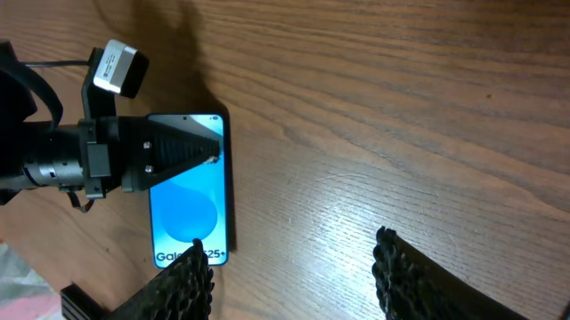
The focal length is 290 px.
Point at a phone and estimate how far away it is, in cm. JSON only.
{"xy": [191, 199], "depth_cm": 29.1}
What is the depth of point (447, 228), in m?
0.203
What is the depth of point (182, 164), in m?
0.265
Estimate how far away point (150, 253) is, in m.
0.396
